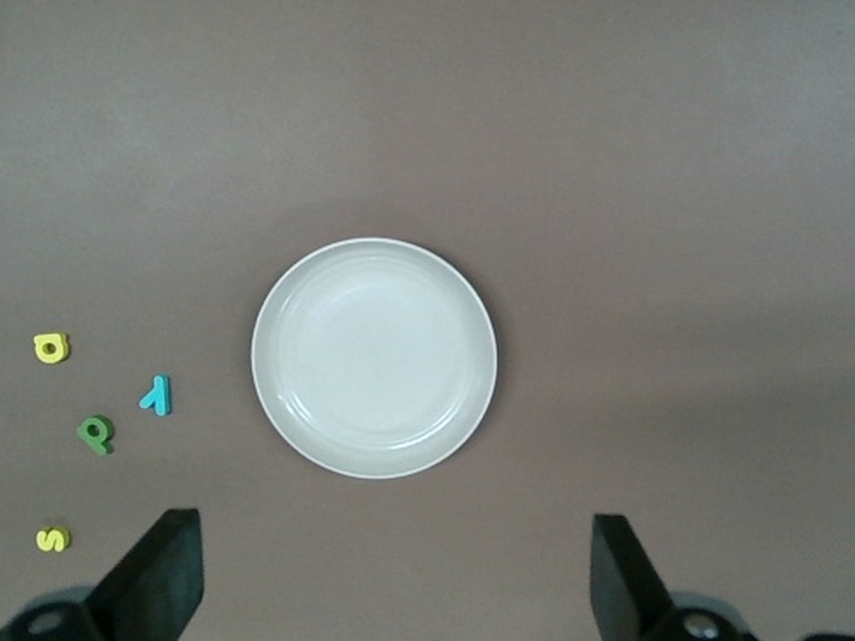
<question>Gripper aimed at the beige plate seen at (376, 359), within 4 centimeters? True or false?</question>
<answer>False.</answer>
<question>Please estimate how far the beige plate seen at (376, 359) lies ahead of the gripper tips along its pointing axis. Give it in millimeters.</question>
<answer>Around 387 millimeters forward.</answer>
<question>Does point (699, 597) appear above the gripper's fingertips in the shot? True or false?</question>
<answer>False.</answer>
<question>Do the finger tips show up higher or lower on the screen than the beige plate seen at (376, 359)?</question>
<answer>The finger tips are lower in the picture.</answer>
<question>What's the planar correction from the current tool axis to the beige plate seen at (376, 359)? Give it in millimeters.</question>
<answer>Go 44 millimeters left and 45 millimeters down.</answer>
